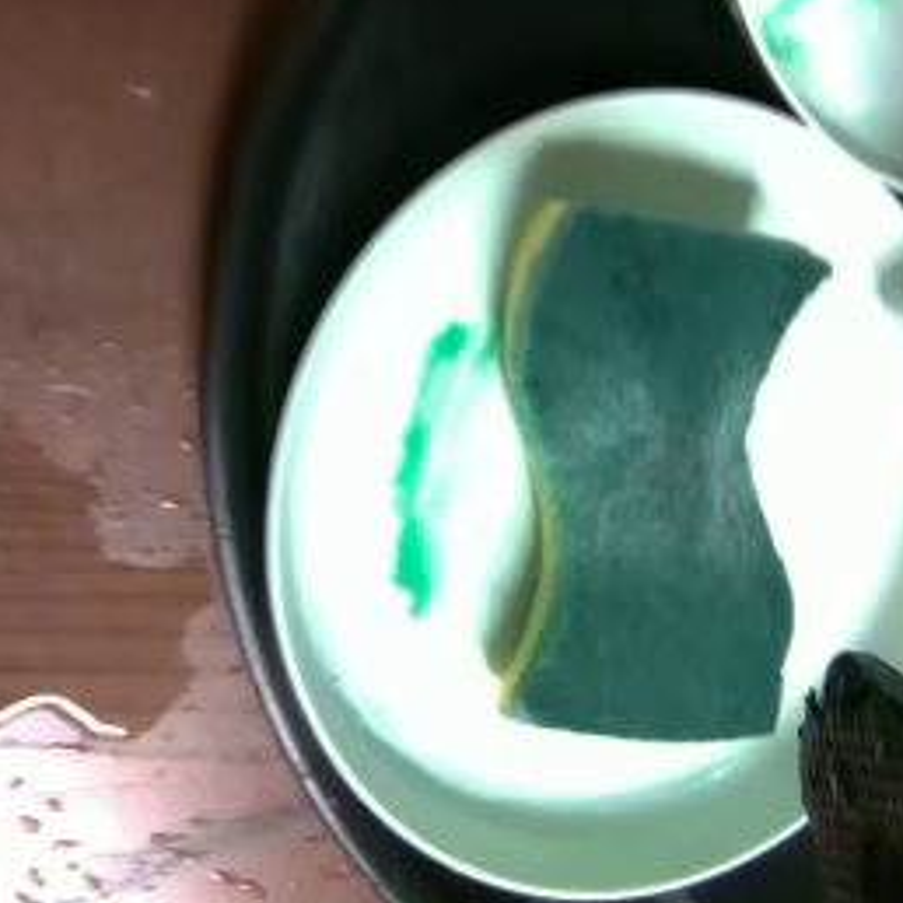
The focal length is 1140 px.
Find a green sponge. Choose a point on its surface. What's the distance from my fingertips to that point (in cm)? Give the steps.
Where the fingertips would meet: pixel (370, 712), depth ≈ 9.5 cm
Green sponge: pixel (649, 306), depth ≈ 23.7 cm
Ahead = object depth - fingertip depth = 23.7 - 9.5 = 14.2 cm
Right of the fingertips ≈ 5.7 cm
Down from the fingertips ≈ -3.4 cm
Total distance = sqrt(ahead^2 + right^2 + down^2) = sqrt(14.2^2 + 5.7^2 + (-3.4)^2) = 15.7 cm
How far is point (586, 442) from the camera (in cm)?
24.2
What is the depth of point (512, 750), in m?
0.271
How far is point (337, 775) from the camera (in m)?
0.246
